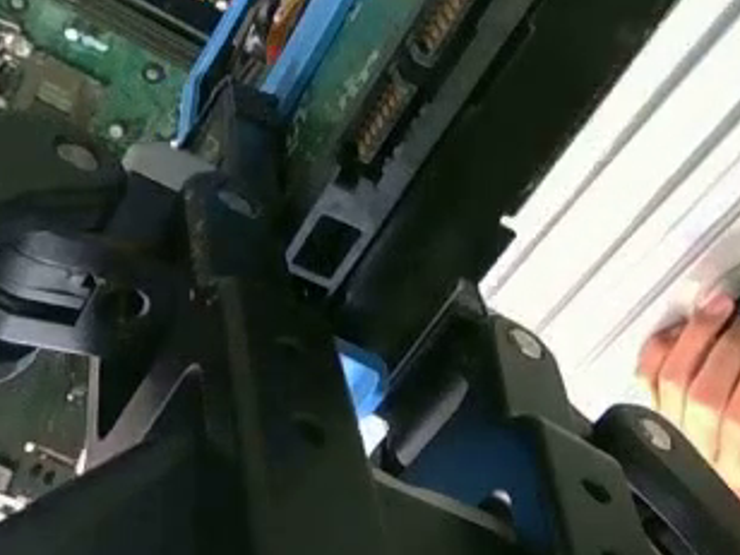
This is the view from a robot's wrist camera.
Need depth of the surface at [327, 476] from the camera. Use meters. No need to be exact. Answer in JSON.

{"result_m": 0.08}

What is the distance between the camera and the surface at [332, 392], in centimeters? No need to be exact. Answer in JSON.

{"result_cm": 9}

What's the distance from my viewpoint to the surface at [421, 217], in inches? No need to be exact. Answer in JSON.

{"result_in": 5}

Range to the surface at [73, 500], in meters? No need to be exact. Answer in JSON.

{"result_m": 0.07}

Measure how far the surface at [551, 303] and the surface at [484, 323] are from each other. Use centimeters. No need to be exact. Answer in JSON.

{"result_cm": 46}

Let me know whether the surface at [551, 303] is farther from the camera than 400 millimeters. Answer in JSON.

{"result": true}

